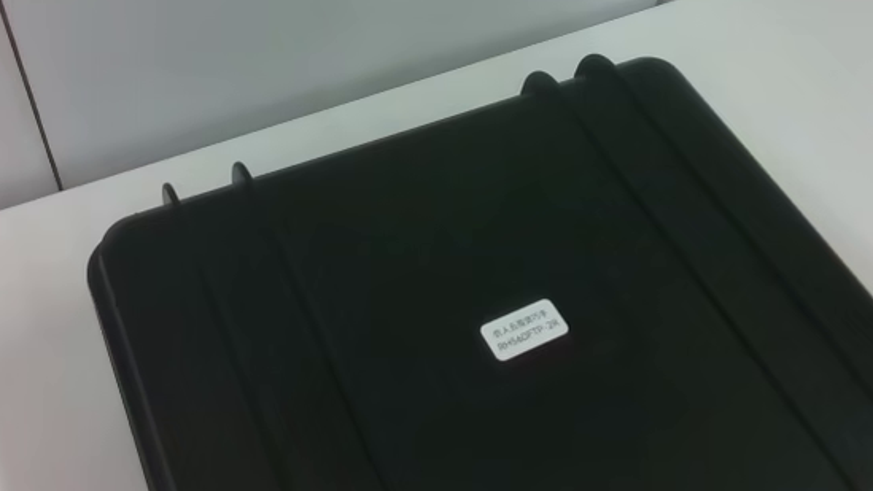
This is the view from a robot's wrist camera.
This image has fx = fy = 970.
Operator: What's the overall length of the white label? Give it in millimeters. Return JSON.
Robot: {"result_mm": 29}
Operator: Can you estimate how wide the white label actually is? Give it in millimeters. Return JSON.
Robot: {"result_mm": 14}
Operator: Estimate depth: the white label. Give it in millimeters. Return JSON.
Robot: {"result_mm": 346}
